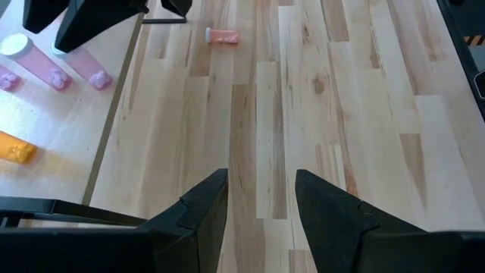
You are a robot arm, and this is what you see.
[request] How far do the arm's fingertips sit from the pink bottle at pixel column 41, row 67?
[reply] 29.7 cm
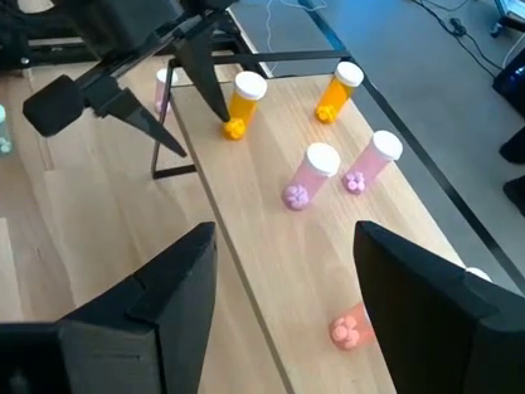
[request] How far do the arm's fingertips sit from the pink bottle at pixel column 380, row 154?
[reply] 23.9 cm
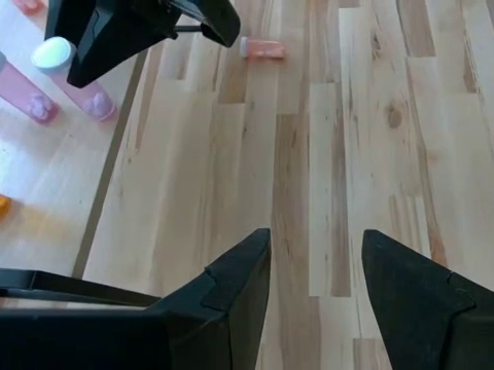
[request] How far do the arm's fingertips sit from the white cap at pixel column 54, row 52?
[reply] 23.5 cm
